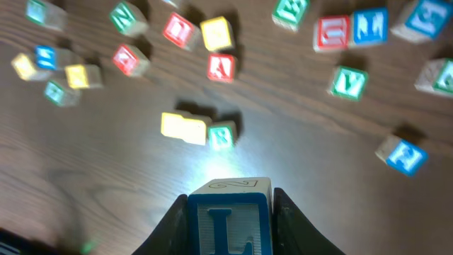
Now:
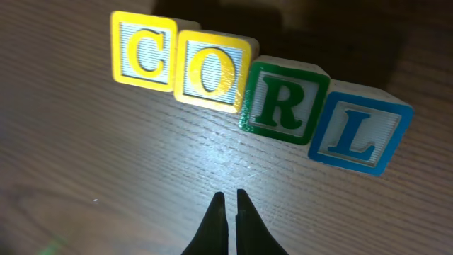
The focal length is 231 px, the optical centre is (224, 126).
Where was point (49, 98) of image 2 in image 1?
[124, 139]
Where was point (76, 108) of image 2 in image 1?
[136, 144]
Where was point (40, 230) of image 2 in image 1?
[104, 211]
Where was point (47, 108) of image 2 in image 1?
[121, 144]
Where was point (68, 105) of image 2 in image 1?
[132, 142]
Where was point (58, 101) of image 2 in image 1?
[127, 141]
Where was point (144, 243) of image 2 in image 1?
[161, 212]
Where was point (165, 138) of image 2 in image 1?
[174, 155]
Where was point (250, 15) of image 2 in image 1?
[205, 110]
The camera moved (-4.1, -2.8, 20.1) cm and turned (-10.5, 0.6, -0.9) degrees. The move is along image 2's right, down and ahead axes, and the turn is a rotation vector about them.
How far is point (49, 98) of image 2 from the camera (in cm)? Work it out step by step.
In image 1: (124, 139)
Lens distortion: small
With the camera's turn undone = (124, 139) rotated by (10.5, -0.6, 0.9) degrees = (121, 95)
Shift in x = 121 - 49 = 72 px
Pixels from centre = 121 - 224 = -103 px
Depth = (focal length × move right - pixels from centre × move ahead) / shift = (231 × (-4.1) - (-103) × 20.1) / 72 = (-947.1 - (-2070.3)) / 72 = 1123.2 / 72 = 15.6 cm
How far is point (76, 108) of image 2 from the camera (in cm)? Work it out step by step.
In image 1: (136, 144)
Lens distortion: small
With the camera's turn undone = (136, 144) rotated by (10.5, -0.6, 0.9) degrees = (133, 100)
Shift in x = 133 - 76 = 57 px
Pixels from centre = 133 - 224 = -91 px
Depth = (focal length × move right - pixels from centre × move ahead) / shift = (231 × (-4.1) - (-91) × 20.1) / 57 = (-947.1 - (-1829.1)) / 57 = 882 / 57 = 15.5 cm
